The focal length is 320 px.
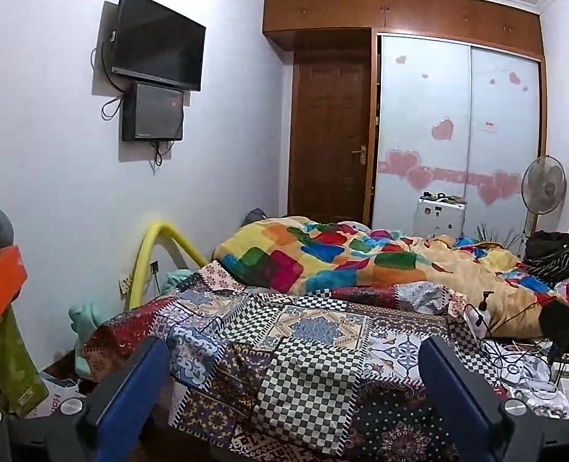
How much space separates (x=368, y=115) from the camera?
3031 mm

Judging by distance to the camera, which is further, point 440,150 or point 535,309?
point 440,150

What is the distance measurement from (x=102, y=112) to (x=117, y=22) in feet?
1.396

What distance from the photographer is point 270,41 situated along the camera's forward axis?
2.774 meters

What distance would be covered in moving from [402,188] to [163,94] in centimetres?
193.1

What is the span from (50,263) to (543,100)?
3.488m

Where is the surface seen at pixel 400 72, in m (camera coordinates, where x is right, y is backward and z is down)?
(0.942, -2.318, -1.334)

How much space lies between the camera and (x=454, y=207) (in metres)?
2.054

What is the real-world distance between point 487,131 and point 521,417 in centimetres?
279.7

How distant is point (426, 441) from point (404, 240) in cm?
121.9

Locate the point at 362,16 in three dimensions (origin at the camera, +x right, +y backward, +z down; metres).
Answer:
(0.649, -2.269, -1.862)

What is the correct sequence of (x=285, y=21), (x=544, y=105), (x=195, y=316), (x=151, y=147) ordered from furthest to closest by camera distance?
(x=285, y=21) → (x=544, y=105) → (x=151, y=147) → (x=195, y=316)

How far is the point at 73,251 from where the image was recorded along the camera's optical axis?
45.97 inches

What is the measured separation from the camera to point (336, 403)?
1.915 feet

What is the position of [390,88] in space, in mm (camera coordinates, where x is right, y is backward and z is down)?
(864, -2379, -1188)

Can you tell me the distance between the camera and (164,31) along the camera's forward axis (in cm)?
135.2

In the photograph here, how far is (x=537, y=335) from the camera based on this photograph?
79.0cm

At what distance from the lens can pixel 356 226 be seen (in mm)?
1792

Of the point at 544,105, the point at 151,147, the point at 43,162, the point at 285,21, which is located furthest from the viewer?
the point at 285,21

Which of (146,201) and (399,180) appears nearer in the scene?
(146,201)

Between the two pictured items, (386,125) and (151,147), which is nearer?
(151,147)

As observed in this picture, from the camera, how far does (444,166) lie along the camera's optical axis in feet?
7.764

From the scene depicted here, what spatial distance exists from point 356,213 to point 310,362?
2.779 m
